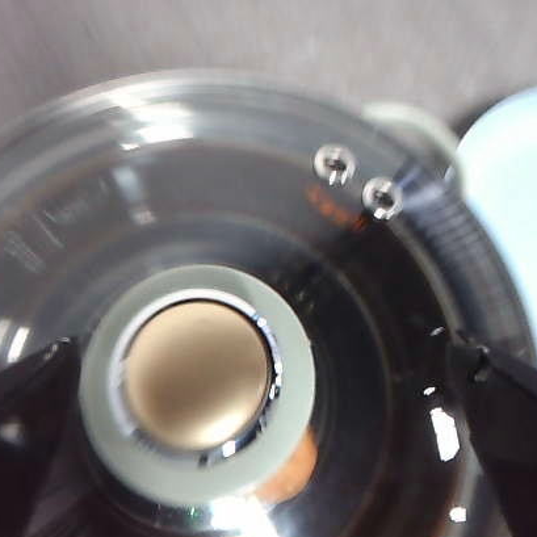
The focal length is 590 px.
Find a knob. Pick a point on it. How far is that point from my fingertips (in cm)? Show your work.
Where the fingertips would meet: at (265, 352), depth ≈ 13.3 cm
Knob: at (197, 376), depth ≈ 16.2 cm
Forward = object depth - fingertip depth = 16.2 - 13.3 = 2.9 cm
Right of the fingertips ≈ -1.9 cm
Down from the fingertips ≈ 1.2 cm
Distance = √(forward² + right² + down²) = √(2.9² + (-1.9)² + 1.2²) = 3.7 cm
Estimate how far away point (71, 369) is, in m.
0.126
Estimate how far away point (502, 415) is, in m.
0.111
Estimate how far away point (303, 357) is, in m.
0.178
